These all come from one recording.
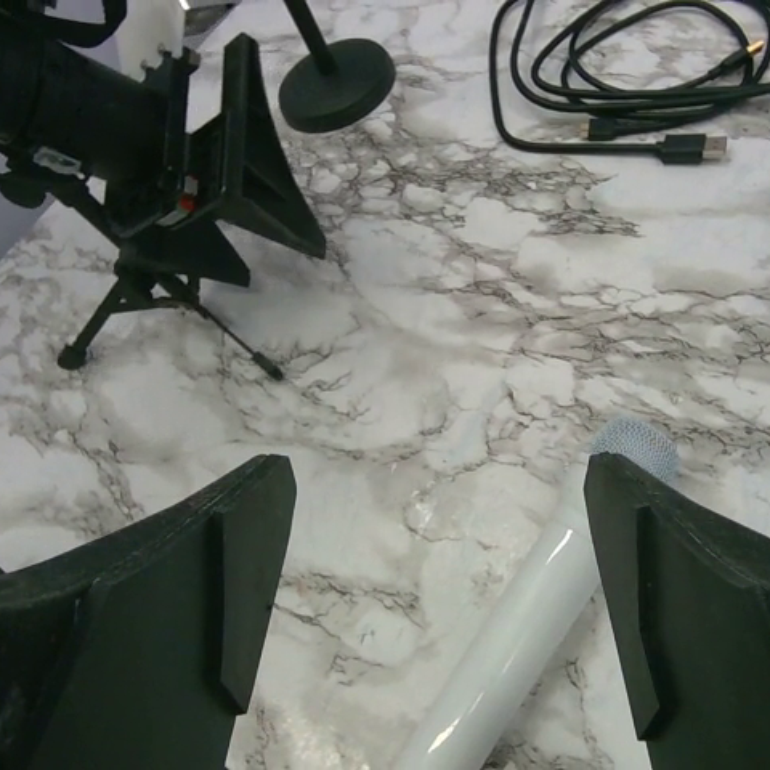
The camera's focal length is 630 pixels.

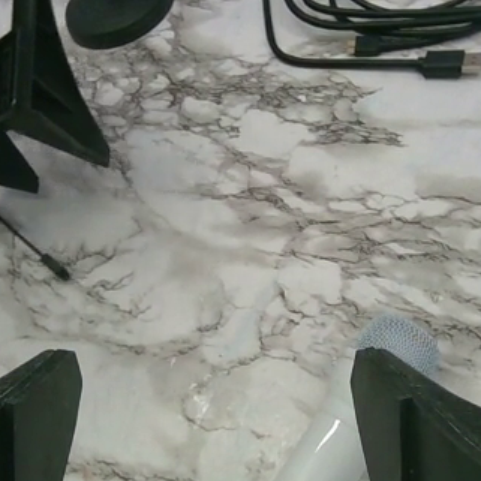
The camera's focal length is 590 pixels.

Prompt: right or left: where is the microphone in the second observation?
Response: right

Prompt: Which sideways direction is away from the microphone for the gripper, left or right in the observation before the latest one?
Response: left

